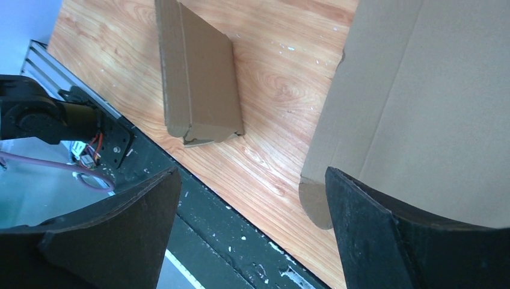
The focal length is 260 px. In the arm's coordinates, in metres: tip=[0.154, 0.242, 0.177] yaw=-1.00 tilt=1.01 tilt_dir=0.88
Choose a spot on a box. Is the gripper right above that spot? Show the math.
Box: pixel (411, 132)
Spot straight below the gripper: (310, 166)
Gap right in the picture ≈ 0.101 m
Gap up in the picture ≈ 0.035 m
Picture right, in the arm's axes = (cos(yaw), sin(yaw)) = (cos(-1.00), sin(-1.00)) = (0.540, -0.841)
Picture up, in the arm's axes = (-sin(yaw), cos(yaw)) = (0.841, 0.540)
Move = gap right * picture right + gap up * picture up = 0.101 * (0.540, -0.841) + 0.035 * (0.841, 0.540) = (0.084, -0.066) m
New position = tip + move = (0.154, 0.242) + (0.084, -0.066) = (0.238, 0.176) m
Distance to move = sqrt(0.084^2 + (-0.066)^2) = 0.107 m
Lined up (within 0.02 m)? 0.107 >= 0.02, so no
